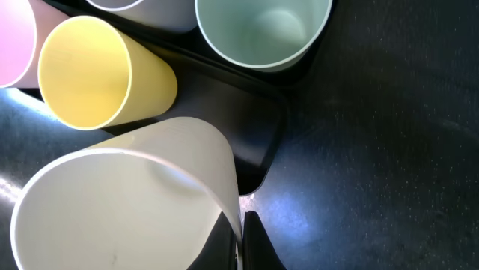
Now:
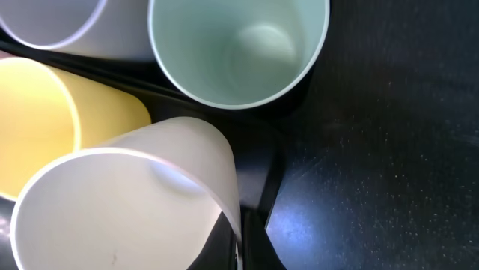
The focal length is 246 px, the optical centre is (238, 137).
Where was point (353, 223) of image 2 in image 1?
[339, 184]
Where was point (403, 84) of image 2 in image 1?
[393, 71]
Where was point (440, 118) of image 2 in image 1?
[420, 102]
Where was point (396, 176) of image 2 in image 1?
[378, 148]
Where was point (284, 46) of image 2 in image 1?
[296, 30]
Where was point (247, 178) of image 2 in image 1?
[254, 140]
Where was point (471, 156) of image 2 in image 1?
[442, 136]
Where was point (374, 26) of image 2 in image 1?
[374, 19]
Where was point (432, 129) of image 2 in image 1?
[412, 111]
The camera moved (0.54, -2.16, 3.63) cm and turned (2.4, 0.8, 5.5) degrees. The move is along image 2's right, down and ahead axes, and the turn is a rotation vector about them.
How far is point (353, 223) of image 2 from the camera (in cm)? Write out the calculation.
Same point in image 1: (339, 184)
Lens distortion: small
Without the rotation = (339, 184) rotated by (-2.4, -0.8, -5.5) degrees = (340, 185)
Shift in y = 185 − 223 = -38 px
Pixels from centre = 185 − 137 = 48 px
Depth = (focal length × move down − pixels from centre × move ahead) ÷ shift = (246 × (-2.16) − 48 × 3.63) ÷ (-38) = (-531.36 − 174.24) ÷ (-38) = -705.6 ÷ (-38) = 18.6 cm
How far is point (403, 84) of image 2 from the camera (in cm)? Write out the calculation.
Same point in image 1: (393, 71)
Lens distortion: small
Without the rotation = (393, 71) rotated by (-2.4, -0.8, -5.5) degrees = (380, 68)
Shift in x = 380 − 403 = -23 px
Pixels from centre = 380 − 238 = 142 px
Depth = (focal length × move right − pixels from centre × move ahead) ÷ shift = (246 × 0.54 − 142 × 3.63) ÷ (-23) = (132.84 − 515.46) ÷ (-23) = -382.62 ÷ (-23) = 16.6 cm
